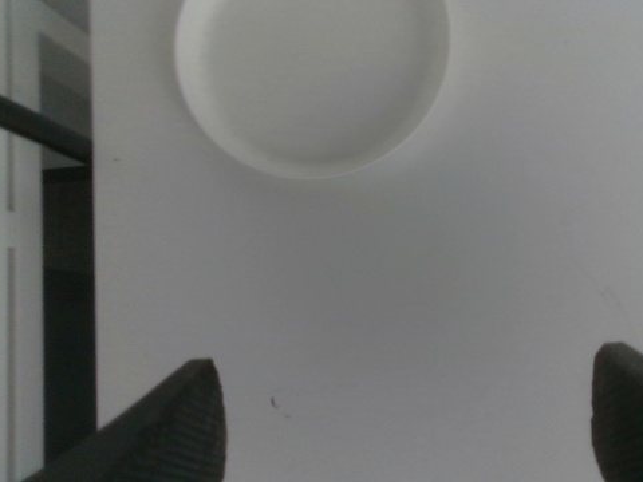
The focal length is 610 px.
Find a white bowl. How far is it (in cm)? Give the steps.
Location: (312, 81)
Opposite edges: (181, 89), (438, 89)
Size in the image = 438 - 181 = 257 px
Actual size ≈ 17.6 cm
Distance = focal length · actual size / size in the image = 610 · 17.6 / 257 = 41.8 cm
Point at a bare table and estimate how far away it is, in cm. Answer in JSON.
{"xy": [504, 268], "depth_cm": 37.8}
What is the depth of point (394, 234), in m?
0.392
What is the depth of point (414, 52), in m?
0.408
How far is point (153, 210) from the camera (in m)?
0.418
